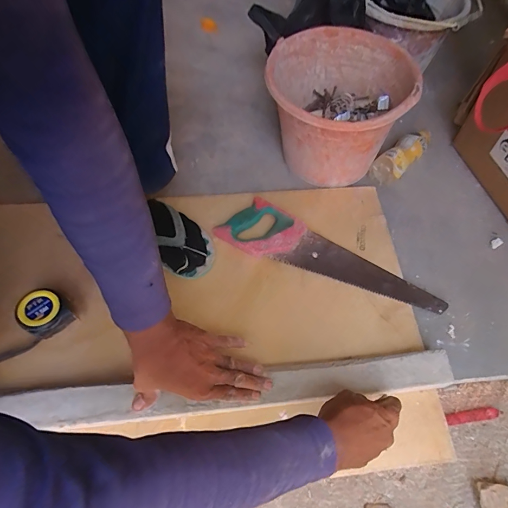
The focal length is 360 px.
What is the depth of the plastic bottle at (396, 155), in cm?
76.6
